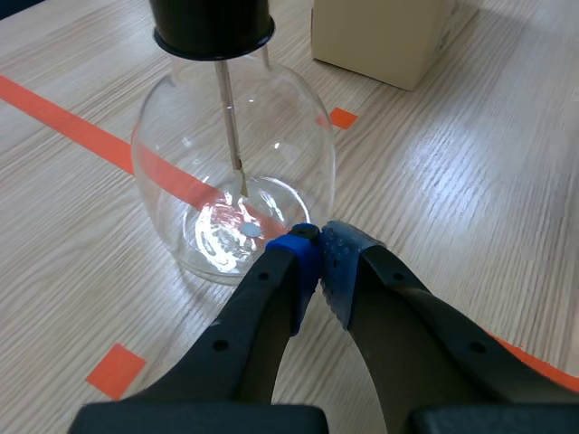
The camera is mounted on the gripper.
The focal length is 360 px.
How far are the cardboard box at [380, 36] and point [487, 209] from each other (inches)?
About 5.8 in apart.

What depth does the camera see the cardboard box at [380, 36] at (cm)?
Approximately 26.0 cm.

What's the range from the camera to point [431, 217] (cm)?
Estimated at 20.8 cm.

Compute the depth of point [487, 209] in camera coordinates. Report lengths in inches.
The camera is 8.3 in from point [487, 209].

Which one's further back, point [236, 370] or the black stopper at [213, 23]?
The black stopper at [213, 23], it's more distant.

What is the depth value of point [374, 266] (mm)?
93 mm, roughly.

